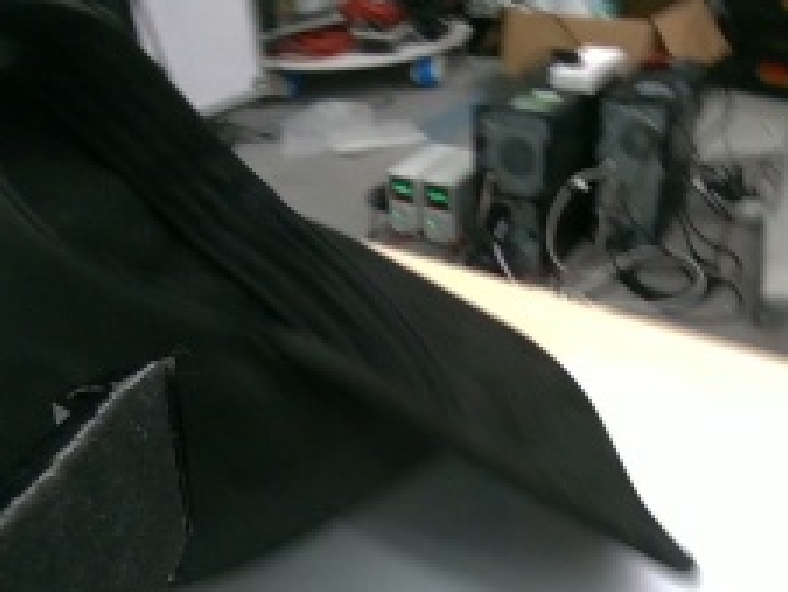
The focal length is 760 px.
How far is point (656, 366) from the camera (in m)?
0.32
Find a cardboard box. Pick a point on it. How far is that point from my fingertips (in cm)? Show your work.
Where the fingertips would meet: pixel (498, 407), depth ≈ 11.2 cm
Cardboard box: pixel (663, 22), depth ≈ 230.6 cm
Forward = object depth - fingertip depth = 230.6 - 11.2 = 219.4 cm
Right of the fingertips ≈ 67.6 cm
Down from the fingertips ≈ -104.0 cm
Straight-line distance = √(forward² + right² + down²) = √(219.4² + 67.6² + (-104.0)²) = 252.0 cm
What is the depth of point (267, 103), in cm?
275.2
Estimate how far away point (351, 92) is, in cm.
280.5
